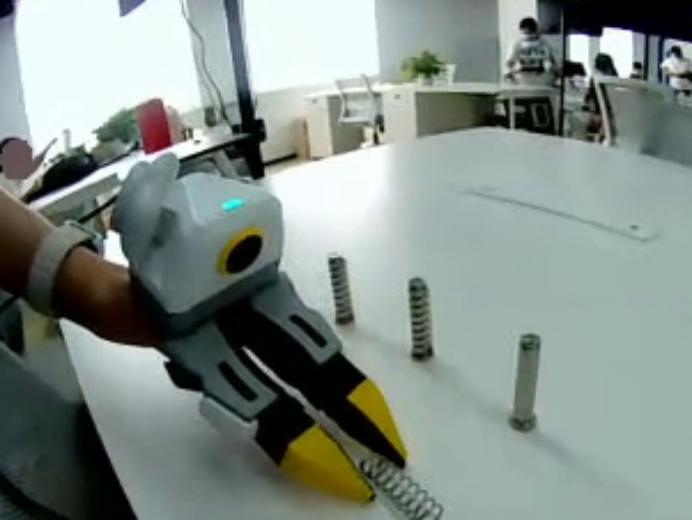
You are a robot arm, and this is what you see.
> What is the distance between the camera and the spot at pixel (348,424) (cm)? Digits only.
24.8
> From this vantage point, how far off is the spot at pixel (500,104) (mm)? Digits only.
3939
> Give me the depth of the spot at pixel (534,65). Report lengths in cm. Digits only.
387.8
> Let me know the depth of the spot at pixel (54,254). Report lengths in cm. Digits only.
27.7
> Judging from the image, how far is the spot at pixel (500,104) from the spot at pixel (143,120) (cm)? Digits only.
280.4
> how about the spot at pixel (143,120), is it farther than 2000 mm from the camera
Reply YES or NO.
YES.
